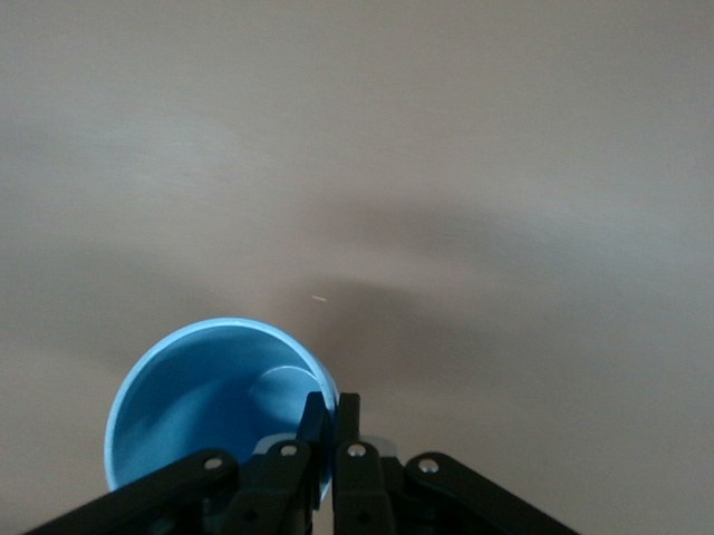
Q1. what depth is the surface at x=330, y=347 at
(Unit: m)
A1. 0.304

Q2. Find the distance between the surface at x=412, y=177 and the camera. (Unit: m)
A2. 0.289

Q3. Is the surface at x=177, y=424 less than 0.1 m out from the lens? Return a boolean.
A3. False

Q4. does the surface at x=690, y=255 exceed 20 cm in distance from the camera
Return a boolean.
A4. True

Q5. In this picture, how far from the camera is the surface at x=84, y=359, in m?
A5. 0.292

